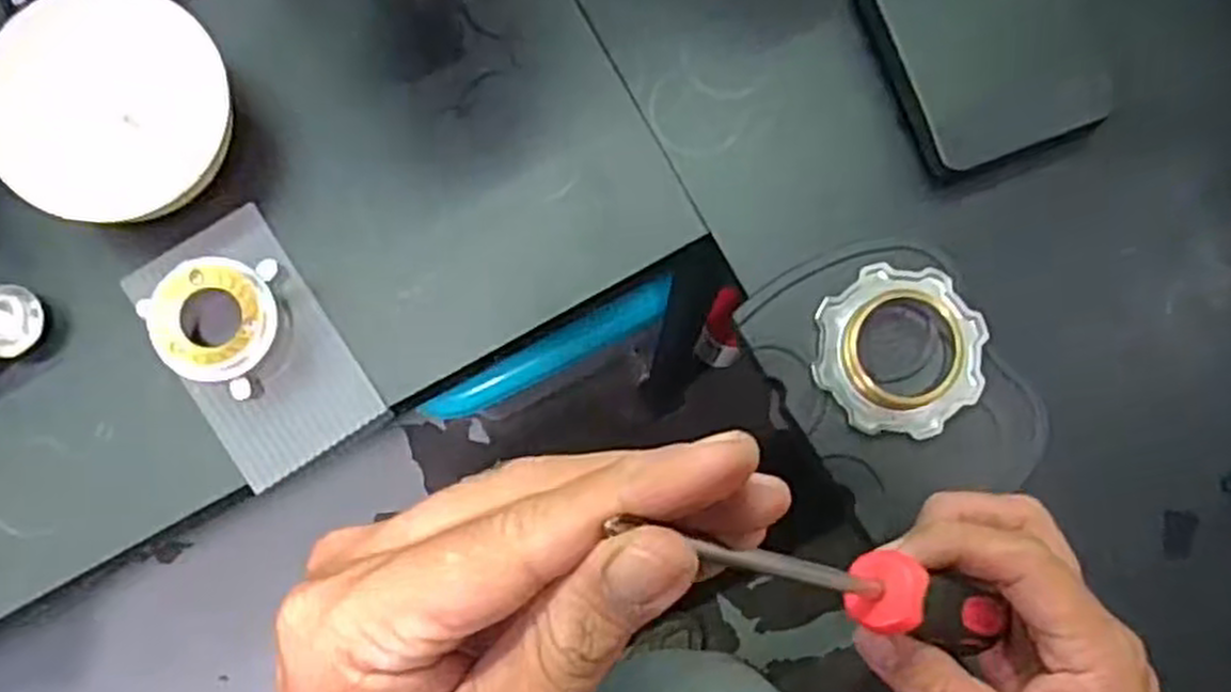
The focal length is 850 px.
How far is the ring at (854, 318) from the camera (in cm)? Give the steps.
Endpoints: (888, 263), (888, 434)
Actual size ≈ 11.2 cm
Apparent size = 434 − 263 = 171 px
Distance = focal length × actual size / apparent size = 850 × 11.2 / 171 = 55.7 cm
